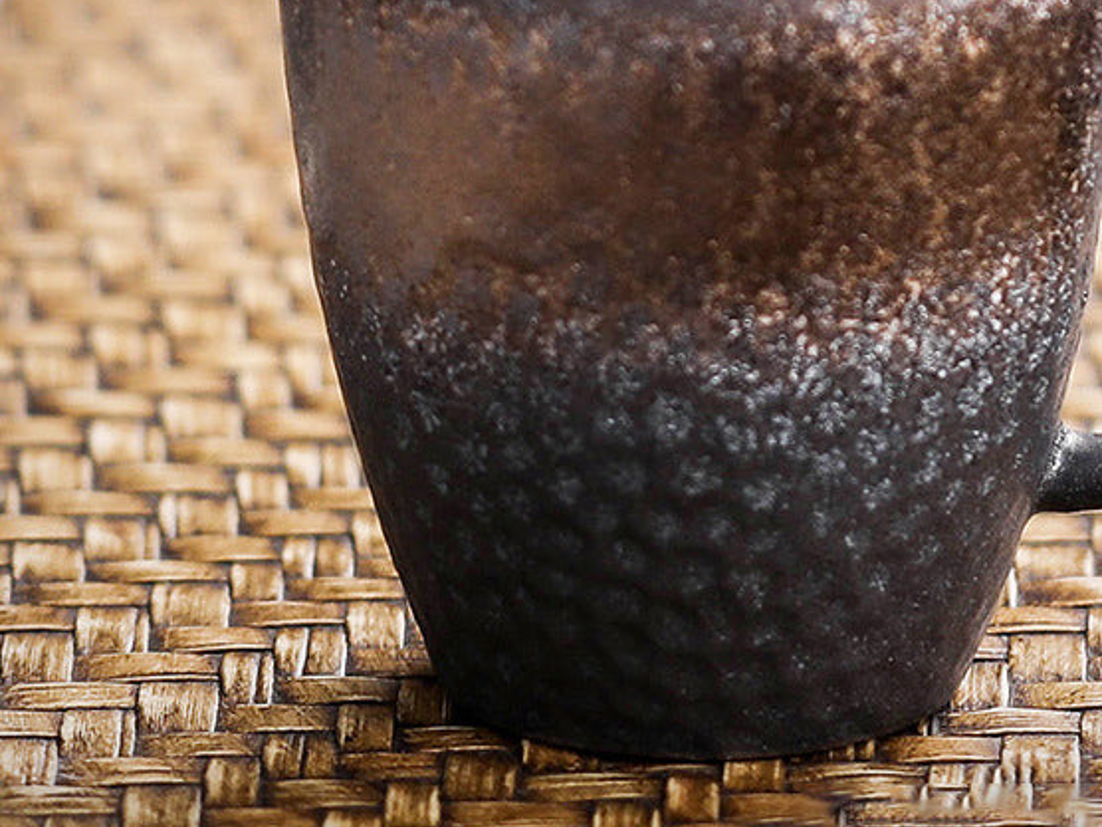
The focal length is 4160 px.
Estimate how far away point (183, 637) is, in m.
0.428
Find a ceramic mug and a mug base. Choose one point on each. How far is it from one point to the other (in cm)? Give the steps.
Ceramic mug: at (770, 207), depth ~ 37.5 cm
Mug base: at (696, 730), depth ~ 40.1 cm
Difference across the image ~ 5.2 cm
Depth difference = 40.1 - 37.5 = 2.6 cm
Distance = sqrt(difference across the image**2 + depth difference**2) = sqrt(5.2**2 + 2.6**2) = 5.8 cm
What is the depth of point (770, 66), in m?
0.370
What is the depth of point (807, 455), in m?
0.386
